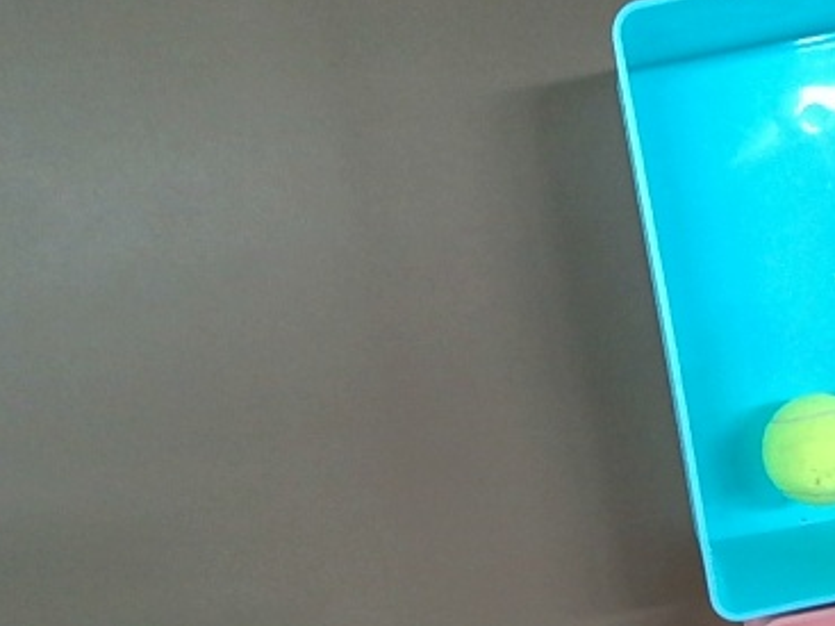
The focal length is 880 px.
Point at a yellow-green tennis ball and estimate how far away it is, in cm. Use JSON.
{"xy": [822, 449], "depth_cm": 49.5}
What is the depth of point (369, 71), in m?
0.528
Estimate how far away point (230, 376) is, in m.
0.554
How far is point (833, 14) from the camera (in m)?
0.492
